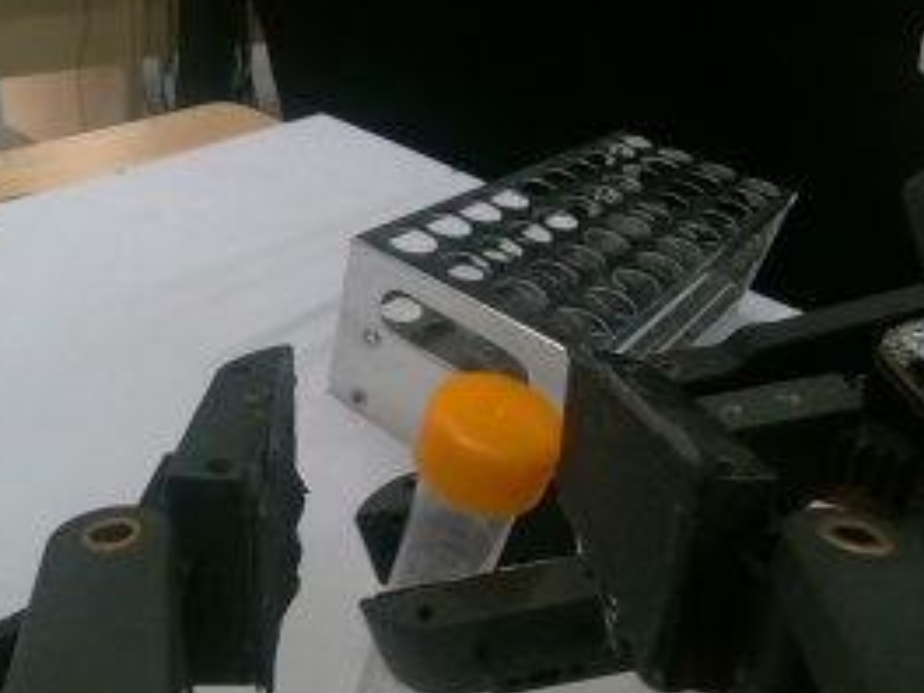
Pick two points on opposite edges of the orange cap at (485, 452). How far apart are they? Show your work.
Physical size ≈ 1.8 cm
Edges: (467, 509), (510, 379)
Size in pixels = √((510 − 467)² + (509 − 379)²) = 137 px
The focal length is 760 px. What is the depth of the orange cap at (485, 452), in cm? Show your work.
Depth = focal length × physical size ÷ size in pixels = 760 × 1.8 ÷ 137 = 10.0 cm
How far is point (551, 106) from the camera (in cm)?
105.0
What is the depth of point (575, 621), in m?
0.119
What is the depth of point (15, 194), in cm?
46.3
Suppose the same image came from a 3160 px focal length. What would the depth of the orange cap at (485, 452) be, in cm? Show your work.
Depth = focal length × physical size ÷ size in pixels = 3160 × 1.8 ÷ 137 = 41.5 cm
